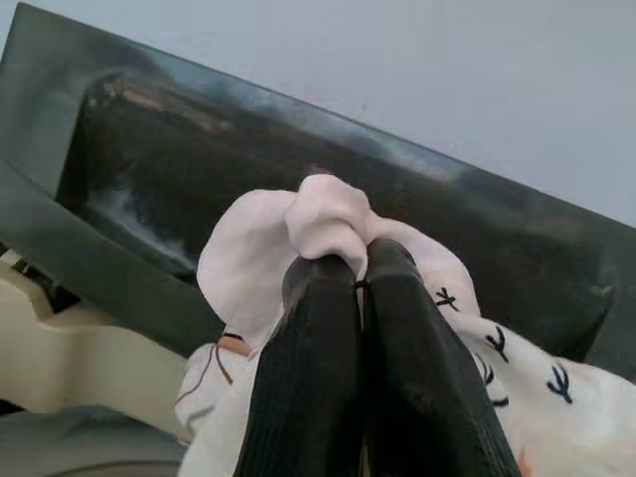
Q1. how far away is the spot at pixel (390, 301) from the camera in this shot
A1. 6.6 cm.

Q2. how far away is the spot at pixel (262, 259) from the camera in this shot
A2. 10.2 cm.

Q3. how far away is the spot at pixel (276, 260) from the camera in this shot
A3. 10.1 cm.

Q4. how far away is the spot at pixel (297, 258) from the camera in this shot
A4. 8.5 cm.

